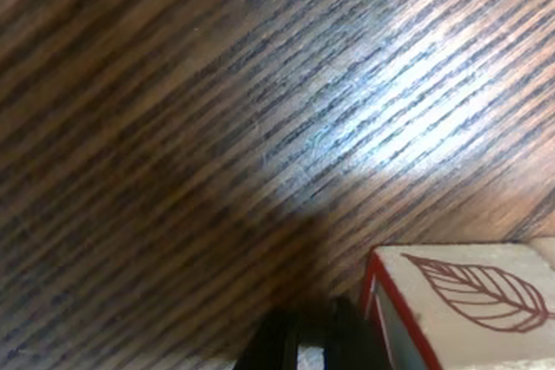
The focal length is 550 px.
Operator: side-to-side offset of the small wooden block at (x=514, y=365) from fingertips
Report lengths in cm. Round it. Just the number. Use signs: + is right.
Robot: 3
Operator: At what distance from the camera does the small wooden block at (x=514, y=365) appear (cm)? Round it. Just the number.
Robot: 7
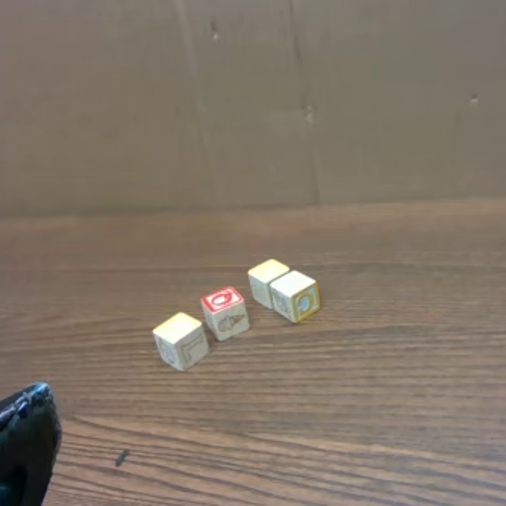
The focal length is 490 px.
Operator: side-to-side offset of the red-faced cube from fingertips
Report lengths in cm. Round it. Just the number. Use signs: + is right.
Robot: -6
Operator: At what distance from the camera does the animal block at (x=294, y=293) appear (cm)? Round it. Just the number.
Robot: 42
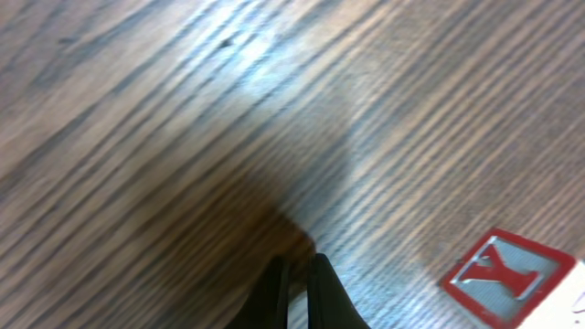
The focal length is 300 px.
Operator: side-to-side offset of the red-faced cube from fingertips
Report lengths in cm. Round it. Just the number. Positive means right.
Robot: 7
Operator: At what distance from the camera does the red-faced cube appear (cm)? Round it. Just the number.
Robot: 9
